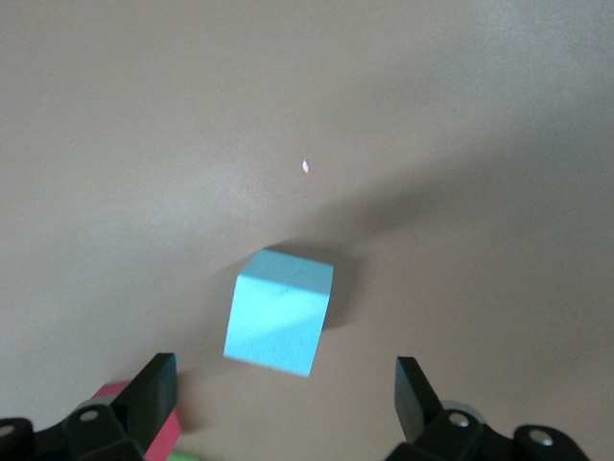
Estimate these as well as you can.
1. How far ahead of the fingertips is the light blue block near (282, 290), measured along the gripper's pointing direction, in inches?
2.8
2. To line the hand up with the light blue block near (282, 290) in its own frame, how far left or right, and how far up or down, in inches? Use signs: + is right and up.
[-0.3, 0.8]
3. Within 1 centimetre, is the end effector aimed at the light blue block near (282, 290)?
No.
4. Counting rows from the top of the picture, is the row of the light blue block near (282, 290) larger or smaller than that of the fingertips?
Smaller.
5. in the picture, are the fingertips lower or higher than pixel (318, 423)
Higher.
